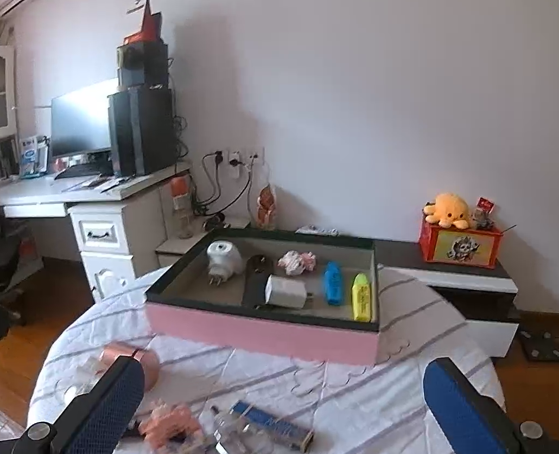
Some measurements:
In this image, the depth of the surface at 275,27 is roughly 4.0 ft.
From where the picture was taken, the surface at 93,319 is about 1.3 ft away.
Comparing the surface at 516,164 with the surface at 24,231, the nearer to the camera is the surface at 516,164.
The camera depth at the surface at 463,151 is 4.0 ft.
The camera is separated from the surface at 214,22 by 4.2 ft.
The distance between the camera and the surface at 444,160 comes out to 4.1 ft.
